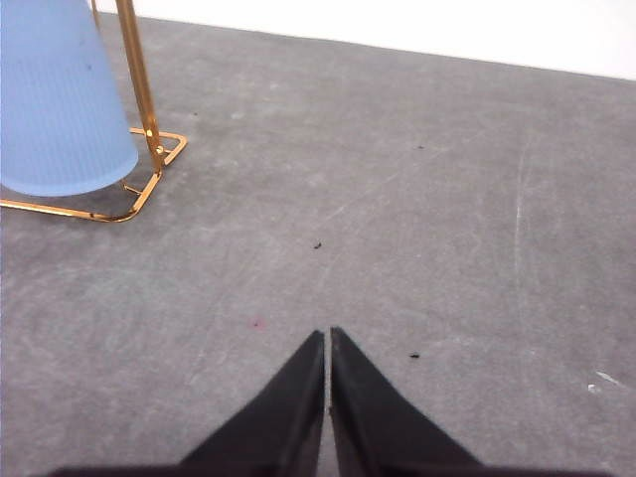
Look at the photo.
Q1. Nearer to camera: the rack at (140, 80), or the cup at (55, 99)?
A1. The cup.

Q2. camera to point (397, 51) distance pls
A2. 65.4 cm.

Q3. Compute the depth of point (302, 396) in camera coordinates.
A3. 8.6 cm.

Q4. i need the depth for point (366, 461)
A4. 6.8 cm.

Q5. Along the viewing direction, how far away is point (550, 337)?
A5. 26.6 cm.

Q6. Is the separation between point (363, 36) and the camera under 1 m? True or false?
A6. True.

